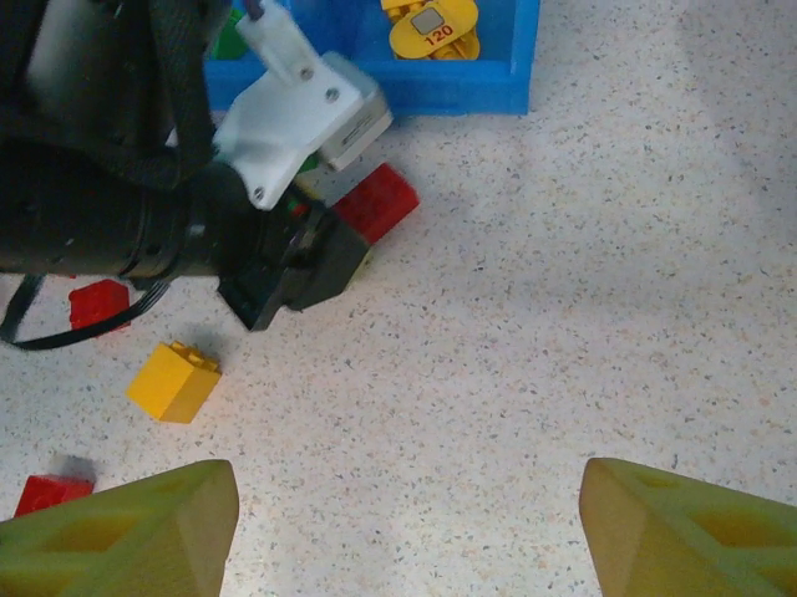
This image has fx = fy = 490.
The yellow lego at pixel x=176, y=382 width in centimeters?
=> About 4.3 cm.
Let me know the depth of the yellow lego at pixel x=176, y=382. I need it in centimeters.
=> About 29.2 cm.
